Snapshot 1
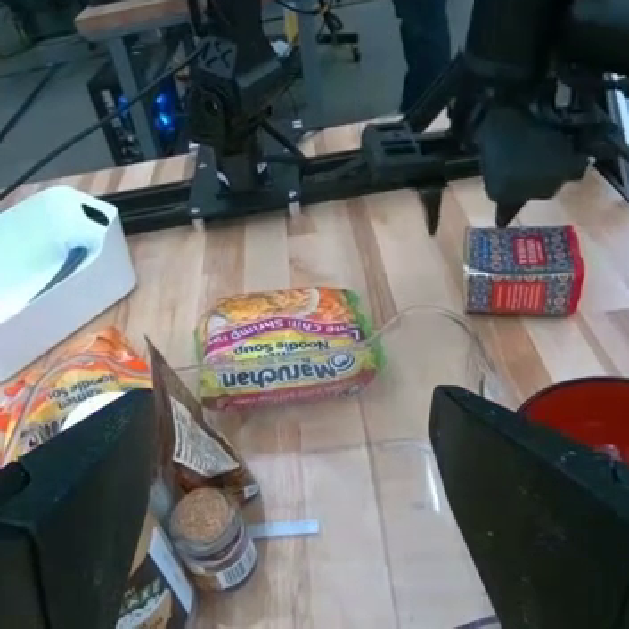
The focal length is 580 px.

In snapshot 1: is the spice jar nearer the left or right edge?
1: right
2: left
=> 2
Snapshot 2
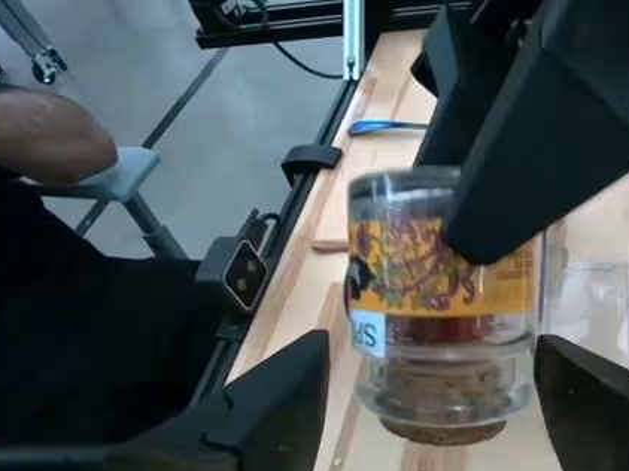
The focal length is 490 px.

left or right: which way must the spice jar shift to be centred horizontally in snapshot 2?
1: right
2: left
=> 2
